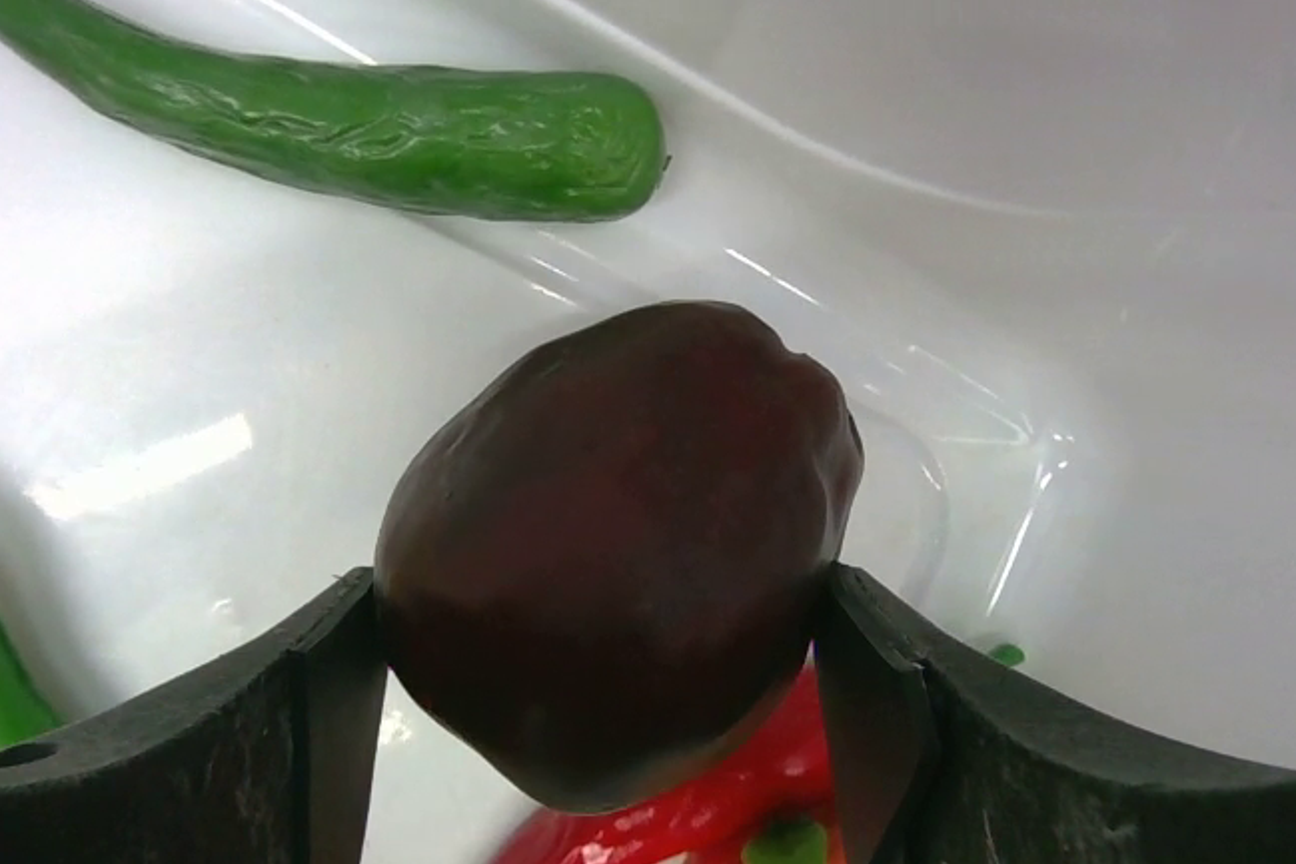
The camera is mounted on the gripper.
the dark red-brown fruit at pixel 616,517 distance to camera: 11.0 cm.
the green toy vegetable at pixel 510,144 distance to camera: 15.9 cm.
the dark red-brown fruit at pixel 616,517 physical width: 6.1 cm.
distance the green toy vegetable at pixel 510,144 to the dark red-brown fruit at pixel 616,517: 8.5 cm.
